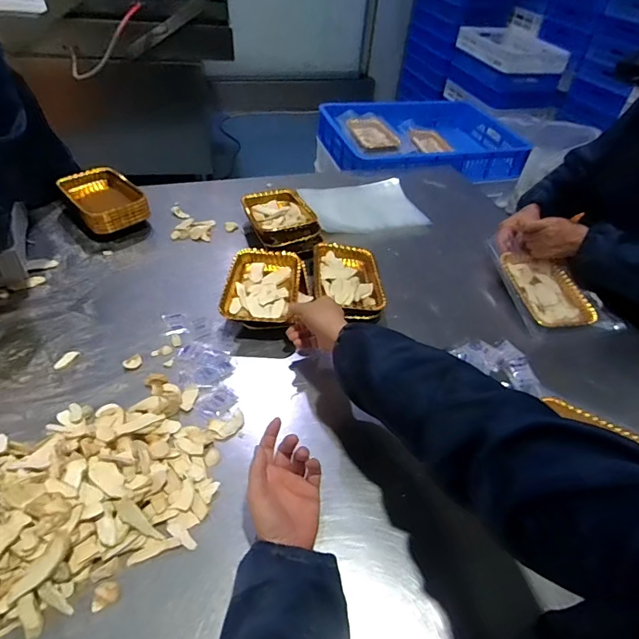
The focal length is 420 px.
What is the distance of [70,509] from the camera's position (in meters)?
0.428

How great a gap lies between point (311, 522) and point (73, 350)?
456 millimetres

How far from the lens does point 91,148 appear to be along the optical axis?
2.323 metres

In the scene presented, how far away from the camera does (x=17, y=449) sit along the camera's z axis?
50.9 centimetres

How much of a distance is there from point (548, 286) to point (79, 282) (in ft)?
2.885

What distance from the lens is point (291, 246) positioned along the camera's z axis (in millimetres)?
852

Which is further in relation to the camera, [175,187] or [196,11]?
[196,11]

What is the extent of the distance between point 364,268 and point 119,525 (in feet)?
1.906

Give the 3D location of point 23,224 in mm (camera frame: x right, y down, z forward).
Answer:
(-583, -186, 841)

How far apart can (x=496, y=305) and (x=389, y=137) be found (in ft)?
2.525

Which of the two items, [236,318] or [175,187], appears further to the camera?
[175,187]

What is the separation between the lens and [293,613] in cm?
35.3

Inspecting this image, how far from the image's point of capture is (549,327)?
730mm

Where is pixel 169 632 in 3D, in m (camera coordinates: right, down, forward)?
(-0.148, 0.308, 0.403)

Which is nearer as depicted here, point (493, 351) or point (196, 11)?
point (493, 351)

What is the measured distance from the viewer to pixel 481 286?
2.829 feet

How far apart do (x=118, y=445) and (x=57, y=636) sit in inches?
7.44

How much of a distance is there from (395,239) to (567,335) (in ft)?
1.266

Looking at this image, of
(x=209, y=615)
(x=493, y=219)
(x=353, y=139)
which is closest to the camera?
(x=209, y=615)

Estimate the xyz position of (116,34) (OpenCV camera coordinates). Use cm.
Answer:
(-92.1, -129.3, 196.2)

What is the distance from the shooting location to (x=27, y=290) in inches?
28.96

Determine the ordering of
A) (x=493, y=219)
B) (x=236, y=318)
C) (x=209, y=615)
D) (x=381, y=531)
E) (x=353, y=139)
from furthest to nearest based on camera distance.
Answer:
(x=353, y=139) > (x=493, y=219) > (x=236, y=318) > (x=381, y=531) > (x=209, y=615)

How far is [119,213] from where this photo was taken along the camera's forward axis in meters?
0.847
